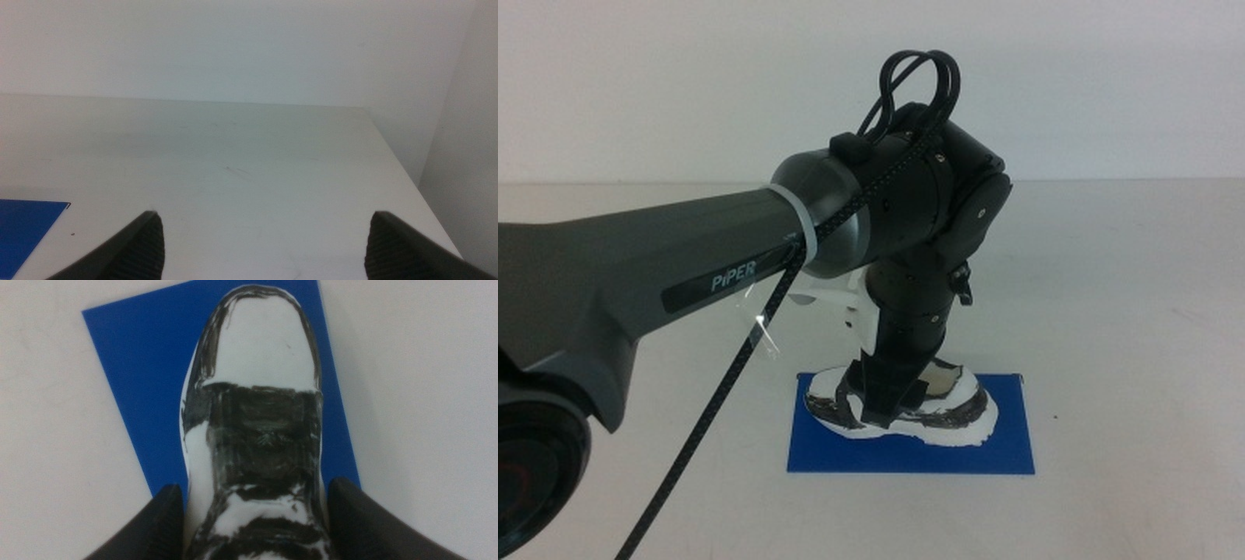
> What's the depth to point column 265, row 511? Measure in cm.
~9.3 cm
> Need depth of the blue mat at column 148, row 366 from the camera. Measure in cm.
~15.3 cm
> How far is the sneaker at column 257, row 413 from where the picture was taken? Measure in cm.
~10.2 cm
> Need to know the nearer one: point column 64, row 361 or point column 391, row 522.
Point column 391, row 522
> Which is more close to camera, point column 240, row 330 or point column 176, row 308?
Point column 240, row 330
